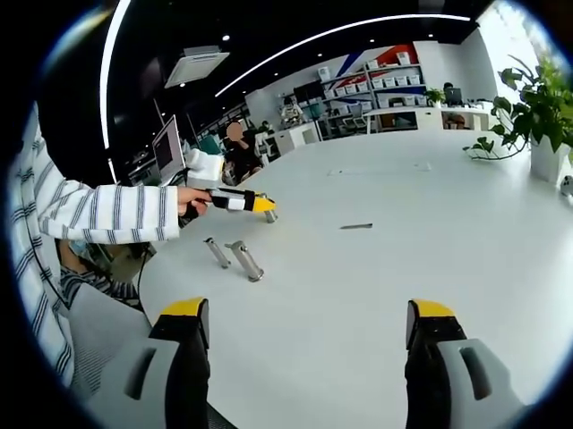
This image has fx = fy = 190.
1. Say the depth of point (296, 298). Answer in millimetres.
219 millimetres
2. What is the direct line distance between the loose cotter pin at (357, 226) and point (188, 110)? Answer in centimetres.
219.1 centimetres
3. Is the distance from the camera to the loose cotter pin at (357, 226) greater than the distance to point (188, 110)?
nope
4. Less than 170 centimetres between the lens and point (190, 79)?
nope
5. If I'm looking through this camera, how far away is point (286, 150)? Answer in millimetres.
3524 millimetres
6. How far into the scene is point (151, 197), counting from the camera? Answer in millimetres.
253 millimetres
